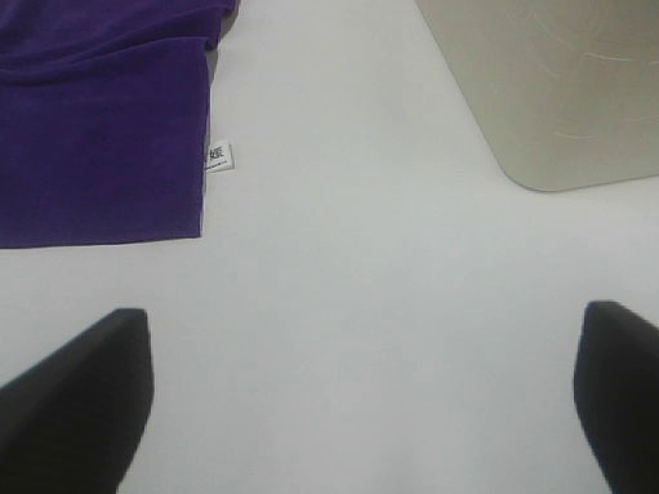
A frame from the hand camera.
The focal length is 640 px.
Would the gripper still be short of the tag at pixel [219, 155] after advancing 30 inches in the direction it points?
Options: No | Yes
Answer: No
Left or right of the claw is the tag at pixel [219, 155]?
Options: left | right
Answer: left
